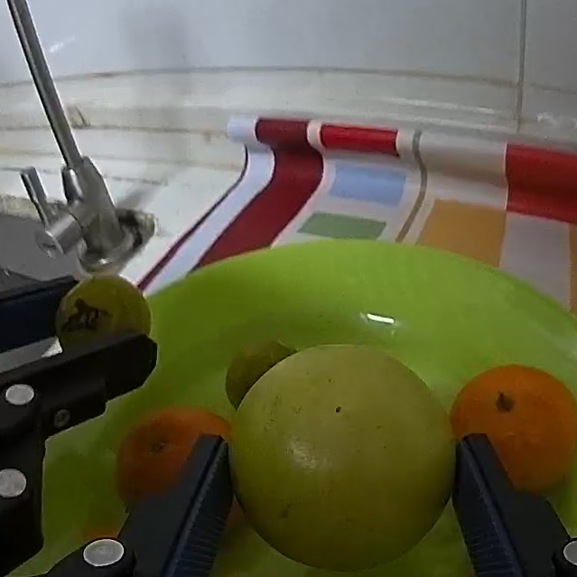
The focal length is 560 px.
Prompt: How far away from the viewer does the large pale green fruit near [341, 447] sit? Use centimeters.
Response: 9.8 cm.

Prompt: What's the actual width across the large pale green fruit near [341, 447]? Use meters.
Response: 0.044 m.

